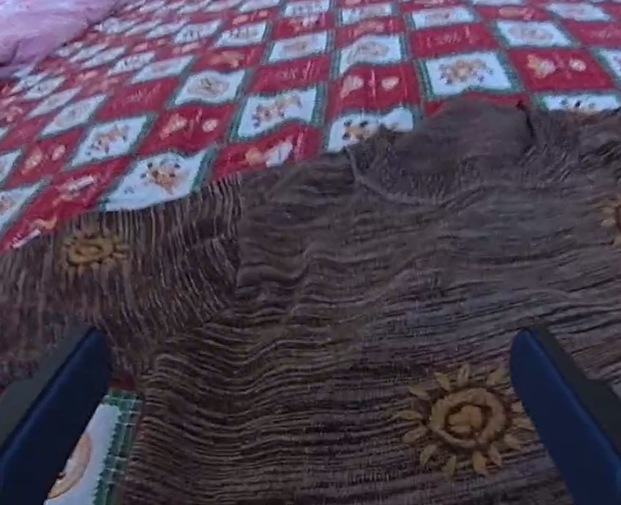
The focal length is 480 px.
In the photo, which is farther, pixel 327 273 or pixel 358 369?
pixel 327 273

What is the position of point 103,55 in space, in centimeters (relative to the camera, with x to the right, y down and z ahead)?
(-38.8, -35.6, 77.9)

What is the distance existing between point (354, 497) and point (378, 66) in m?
0.414

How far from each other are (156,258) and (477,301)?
194mm

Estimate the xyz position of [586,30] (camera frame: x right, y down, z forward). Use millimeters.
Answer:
(329, -251, 451)

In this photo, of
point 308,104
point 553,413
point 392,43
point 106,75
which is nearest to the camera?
point 553,413

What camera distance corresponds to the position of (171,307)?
0.255 metres

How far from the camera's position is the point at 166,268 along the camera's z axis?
283 millimetres

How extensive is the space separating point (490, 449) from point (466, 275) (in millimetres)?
90

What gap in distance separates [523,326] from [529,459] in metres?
0.063

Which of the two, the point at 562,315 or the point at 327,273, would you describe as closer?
the point at 562,315

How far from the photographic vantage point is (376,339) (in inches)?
8.39

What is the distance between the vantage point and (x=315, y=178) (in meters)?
0.311

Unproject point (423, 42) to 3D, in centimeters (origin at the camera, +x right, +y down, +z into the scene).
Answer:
(12.6, -23.0, 48.4)

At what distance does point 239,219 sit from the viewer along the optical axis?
0.993 ft

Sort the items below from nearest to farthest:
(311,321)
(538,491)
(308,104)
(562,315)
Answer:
(538,491)
(562,315)
(311,321)
(308,104)

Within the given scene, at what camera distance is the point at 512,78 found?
38.7 cm

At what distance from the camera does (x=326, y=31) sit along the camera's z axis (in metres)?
0.599

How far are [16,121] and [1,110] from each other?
13.2 cm

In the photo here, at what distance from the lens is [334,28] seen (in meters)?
0.603

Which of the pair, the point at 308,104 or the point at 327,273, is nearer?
the point at 327,273

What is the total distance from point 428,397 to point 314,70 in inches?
16.19

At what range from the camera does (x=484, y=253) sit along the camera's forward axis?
0.233 meters
